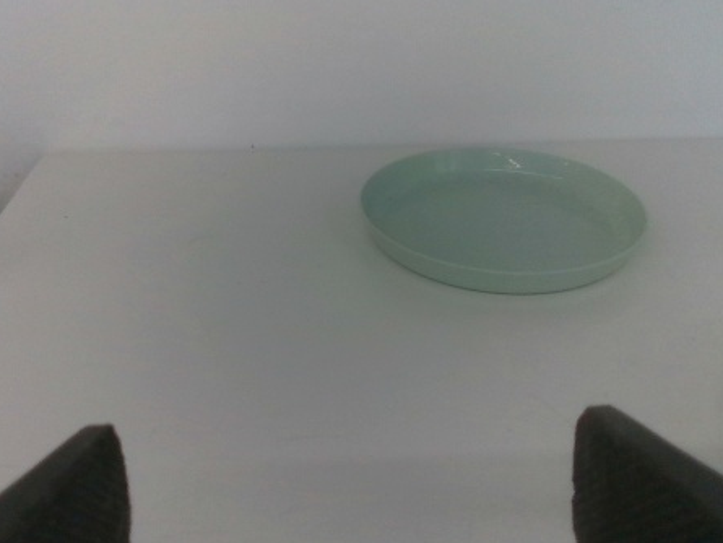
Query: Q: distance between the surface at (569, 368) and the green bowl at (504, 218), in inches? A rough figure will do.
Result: 6
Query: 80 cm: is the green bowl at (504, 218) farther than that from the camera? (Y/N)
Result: N
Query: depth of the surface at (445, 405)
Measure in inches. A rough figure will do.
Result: 14
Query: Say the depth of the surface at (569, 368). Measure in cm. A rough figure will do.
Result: 38
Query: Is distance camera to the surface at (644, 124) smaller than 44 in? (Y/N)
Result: Y
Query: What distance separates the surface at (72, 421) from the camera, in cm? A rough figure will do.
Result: 34
